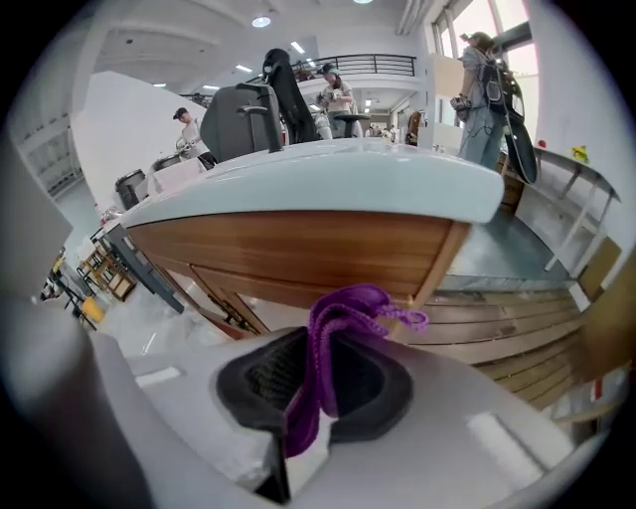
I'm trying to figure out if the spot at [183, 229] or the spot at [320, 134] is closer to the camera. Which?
spot at [183, 229]

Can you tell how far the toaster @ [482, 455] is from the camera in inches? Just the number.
Not in view

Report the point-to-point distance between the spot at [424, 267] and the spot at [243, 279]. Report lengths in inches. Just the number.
7

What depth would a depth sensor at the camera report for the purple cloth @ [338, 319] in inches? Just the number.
4

